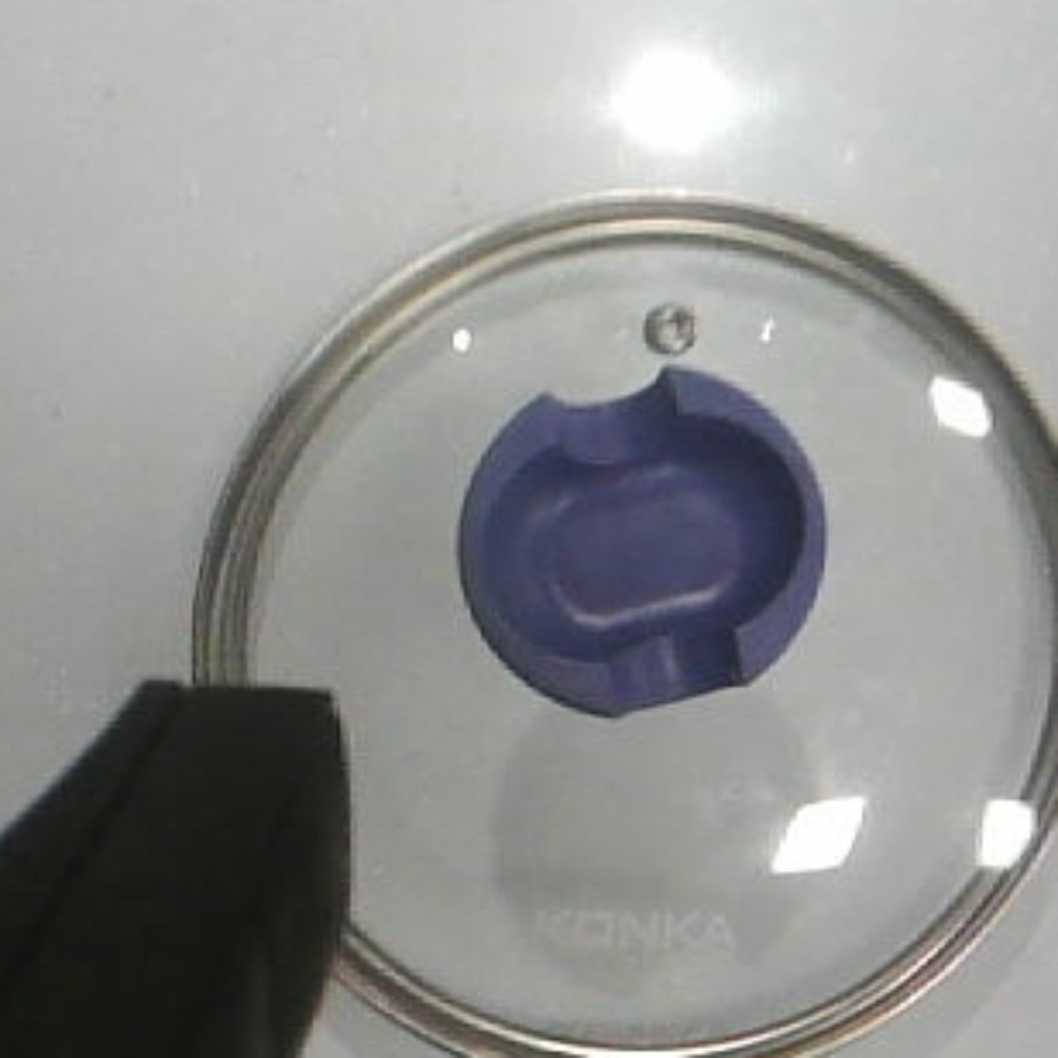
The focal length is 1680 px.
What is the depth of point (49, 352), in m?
0.35
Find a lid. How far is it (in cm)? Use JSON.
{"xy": [661, 530], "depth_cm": 29.1}
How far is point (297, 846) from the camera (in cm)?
9.3
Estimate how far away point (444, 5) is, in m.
0.38
